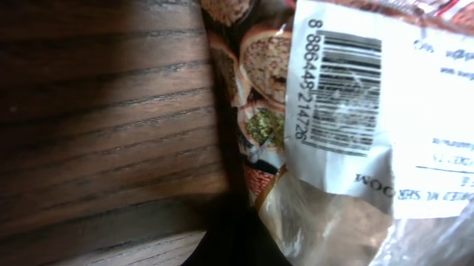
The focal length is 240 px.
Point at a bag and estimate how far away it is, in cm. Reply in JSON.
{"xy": [344, 72], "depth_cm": 6.8}
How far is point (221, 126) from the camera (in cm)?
7.5
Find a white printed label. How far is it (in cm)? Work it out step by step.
Location: (379, 126)
Edge pixels: (376, 206), (387, 17)
Size in the image = √((387 − 376)² + (206 − 17)²) = 189 px
Actual size ≈ 5.9 cm
Distance from the camera = focal length × actual size / size in the image = 240 × 5.9 / 189 = 7.5 cm
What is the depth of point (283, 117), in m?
0.071
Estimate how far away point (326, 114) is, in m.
0.071
